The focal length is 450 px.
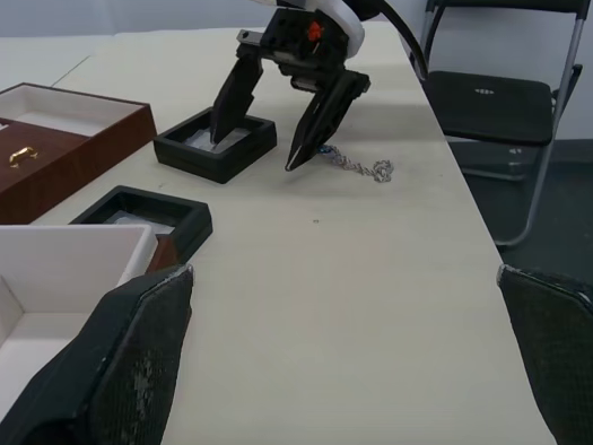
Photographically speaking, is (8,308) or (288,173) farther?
(288,173)

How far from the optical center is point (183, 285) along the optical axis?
0.096m

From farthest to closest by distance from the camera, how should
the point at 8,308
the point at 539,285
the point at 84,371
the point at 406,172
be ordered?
1. the point at 406,172
2. the point at 8,308
3. the point at 539,285
4. the point at 84,371

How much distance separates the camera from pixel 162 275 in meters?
0.091

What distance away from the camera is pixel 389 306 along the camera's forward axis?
22.1 cm

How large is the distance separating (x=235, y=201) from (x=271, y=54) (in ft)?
0.342

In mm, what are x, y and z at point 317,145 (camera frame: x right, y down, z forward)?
(15, -53, 307)

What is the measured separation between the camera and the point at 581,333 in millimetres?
71

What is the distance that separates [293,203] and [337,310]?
0.318ft

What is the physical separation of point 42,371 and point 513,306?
0.087 meters

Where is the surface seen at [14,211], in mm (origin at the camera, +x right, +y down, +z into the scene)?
(-174, -7, 276)

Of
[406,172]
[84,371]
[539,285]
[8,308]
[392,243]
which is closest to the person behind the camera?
[84,371]

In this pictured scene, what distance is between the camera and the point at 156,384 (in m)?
0.077

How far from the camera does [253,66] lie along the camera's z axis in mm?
337

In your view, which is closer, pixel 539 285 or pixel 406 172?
pixel 539 285

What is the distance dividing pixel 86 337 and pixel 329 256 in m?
0.192

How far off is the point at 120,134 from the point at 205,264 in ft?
0.500

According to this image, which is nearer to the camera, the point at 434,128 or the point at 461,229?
the point at 461,229

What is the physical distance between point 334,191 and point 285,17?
11.8 cm

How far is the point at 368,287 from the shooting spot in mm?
232

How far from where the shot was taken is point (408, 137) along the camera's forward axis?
363 millimetres

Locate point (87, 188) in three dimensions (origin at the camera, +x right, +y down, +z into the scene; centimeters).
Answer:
(-15.0, -2.5, 32.4)

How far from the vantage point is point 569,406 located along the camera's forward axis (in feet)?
0.240
